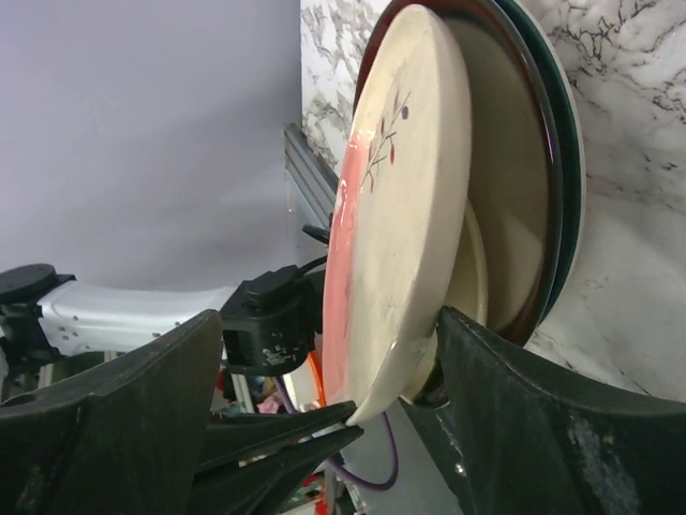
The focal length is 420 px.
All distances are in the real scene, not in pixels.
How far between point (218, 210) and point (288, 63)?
9.39 inches

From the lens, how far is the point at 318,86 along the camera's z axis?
1.461 ft

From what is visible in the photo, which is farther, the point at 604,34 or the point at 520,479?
the point at 604,34

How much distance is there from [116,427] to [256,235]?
0.637 m

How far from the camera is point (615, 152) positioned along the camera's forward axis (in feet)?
0.534

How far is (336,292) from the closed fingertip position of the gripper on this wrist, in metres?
0.129

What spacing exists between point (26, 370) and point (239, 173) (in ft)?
1.157

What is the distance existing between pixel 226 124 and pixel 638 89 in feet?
1.665

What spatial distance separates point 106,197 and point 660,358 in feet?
1.995

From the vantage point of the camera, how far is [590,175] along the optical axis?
17.5 cm

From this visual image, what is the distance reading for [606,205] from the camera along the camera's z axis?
172mm

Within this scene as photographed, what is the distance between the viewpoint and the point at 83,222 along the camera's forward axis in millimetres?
567

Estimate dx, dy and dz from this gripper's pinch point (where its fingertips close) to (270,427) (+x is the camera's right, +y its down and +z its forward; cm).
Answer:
(-2.5, 5.0, 2.6)

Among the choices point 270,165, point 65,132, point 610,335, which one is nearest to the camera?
point 610,335

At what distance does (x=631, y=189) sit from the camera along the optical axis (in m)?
0.160

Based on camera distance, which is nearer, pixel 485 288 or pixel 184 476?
pixel 184 476

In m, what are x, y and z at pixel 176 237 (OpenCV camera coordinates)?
(-0.260, -0.034, 0.643)

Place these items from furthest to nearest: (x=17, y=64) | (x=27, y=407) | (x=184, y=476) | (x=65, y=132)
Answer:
(x=65, y=132)
(x=17, y=64)
(x=184, y=476)
(x=27, y=407)

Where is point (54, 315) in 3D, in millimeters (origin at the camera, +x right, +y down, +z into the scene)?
(-281, 54, 400)

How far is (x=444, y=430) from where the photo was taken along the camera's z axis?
0.353 metres

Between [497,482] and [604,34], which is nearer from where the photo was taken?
[497,482]

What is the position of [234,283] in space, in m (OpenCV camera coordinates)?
(-0.199, 0.043, 0.749)

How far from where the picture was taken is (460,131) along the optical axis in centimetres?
12.6

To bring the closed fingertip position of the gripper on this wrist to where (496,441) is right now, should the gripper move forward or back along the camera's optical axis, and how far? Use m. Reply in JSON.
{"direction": "back", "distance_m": 0.060}

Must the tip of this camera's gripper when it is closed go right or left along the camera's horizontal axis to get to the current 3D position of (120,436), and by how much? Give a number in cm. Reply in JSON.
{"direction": "left", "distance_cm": 3.7}

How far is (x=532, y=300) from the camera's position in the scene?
167 mm

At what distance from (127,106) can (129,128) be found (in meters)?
0.027
